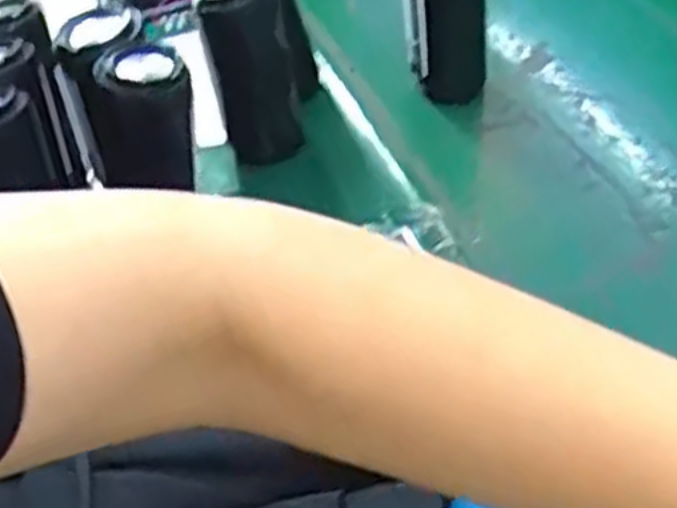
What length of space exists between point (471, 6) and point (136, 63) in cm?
28.7

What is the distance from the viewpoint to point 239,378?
27.3 cm

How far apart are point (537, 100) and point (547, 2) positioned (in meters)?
0.183

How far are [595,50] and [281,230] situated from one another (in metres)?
0.622

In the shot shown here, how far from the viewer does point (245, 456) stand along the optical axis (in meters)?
0.414

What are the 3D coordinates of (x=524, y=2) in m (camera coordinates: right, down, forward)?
(0.180, -0.244, 0.924)

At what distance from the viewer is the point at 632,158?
2.362 ft

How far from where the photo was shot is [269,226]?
0.946ft

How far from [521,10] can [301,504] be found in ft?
2.079

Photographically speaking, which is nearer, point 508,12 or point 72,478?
point 72,478

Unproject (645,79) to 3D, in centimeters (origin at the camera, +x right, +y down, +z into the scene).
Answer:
(25.1, -14.4, 79.3)

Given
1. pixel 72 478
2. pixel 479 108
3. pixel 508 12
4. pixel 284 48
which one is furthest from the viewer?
pixel 508 12

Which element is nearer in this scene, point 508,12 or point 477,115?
point 477,115

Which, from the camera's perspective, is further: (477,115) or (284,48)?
(477,115)

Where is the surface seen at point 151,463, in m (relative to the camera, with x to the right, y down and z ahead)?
(-0.079, 0.088, 0.406)

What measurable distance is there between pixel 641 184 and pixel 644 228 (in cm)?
3.9

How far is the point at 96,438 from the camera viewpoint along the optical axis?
0.271 meters

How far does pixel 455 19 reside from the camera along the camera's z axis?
738 mm

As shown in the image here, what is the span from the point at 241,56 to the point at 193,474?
1.116 feet

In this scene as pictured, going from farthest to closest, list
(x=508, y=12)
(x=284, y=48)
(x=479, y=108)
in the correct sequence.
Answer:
(x=508, y=12), (x=479, y=108), (x=284, y=48)

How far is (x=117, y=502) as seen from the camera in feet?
1.301

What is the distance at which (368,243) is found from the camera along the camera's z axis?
29.1 centimetres

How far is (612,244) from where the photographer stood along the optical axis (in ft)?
2.229
